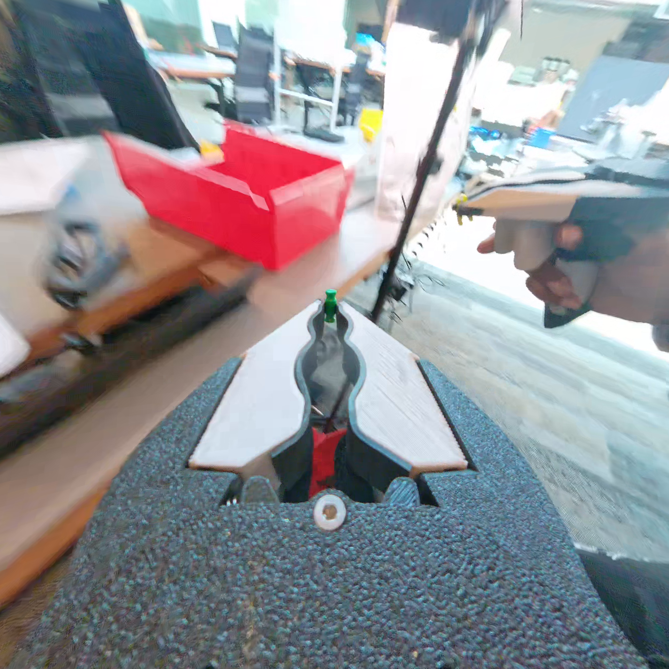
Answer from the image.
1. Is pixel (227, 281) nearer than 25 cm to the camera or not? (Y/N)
N
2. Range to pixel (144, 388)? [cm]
24.7 cm
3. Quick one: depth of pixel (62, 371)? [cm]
26.1 cm
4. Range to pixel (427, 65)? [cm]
56.2 cm
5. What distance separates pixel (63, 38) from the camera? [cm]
132.1 cm
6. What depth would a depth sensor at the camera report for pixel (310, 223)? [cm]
40.3 cm
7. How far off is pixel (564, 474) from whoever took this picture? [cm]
103.1 cm
